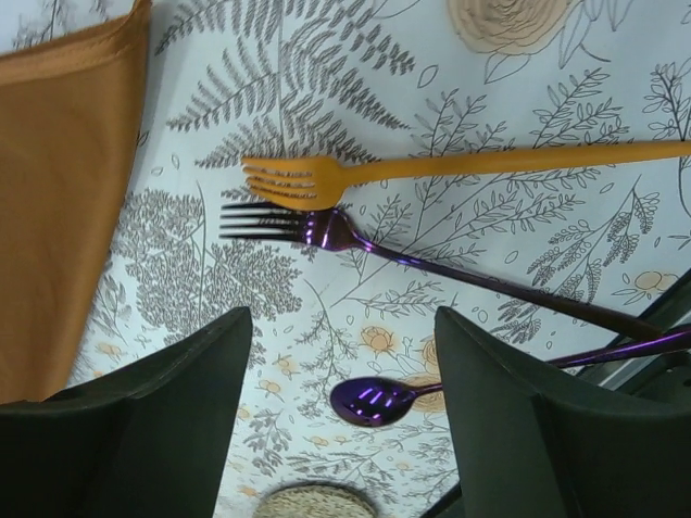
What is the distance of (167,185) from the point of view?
0.203 metres

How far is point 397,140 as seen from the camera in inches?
6.75

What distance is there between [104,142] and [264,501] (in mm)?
358

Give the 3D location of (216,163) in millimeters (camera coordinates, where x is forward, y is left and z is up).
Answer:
(192, 58, 43)

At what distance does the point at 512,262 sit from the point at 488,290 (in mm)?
20

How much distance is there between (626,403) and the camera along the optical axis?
70 millimetres

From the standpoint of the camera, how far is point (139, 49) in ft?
0.490

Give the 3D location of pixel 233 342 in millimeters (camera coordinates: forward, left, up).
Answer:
(126, 33, -25)

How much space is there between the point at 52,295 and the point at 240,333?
200 millimetres

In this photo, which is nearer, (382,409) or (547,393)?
(547,393)

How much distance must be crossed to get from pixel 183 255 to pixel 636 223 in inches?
8.45

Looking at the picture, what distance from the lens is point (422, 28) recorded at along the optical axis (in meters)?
0.146

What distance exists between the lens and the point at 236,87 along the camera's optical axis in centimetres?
16.9

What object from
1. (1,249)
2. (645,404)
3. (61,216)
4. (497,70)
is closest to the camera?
(645,404)

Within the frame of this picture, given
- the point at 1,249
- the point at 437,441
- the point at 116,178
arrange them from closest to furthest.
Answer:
the point at 116,178 < the point at 1,249 < the point at 437,441

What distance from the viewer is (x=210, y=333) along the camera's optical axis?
0.115 metres

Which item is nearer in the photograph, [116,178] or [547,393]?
[547,393]

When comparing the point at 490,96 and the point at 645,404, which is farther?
the point at 490,96

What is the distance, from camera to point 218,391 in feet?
0.366

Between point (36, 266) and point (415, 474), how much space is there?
0.298 metres

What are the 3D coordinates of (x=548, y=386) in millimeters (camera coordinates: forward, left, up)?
(80, -38, -24)

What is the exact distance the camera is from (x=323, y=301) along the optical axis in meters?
0.232

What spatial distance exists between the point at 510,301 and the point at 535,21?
0.124 metres
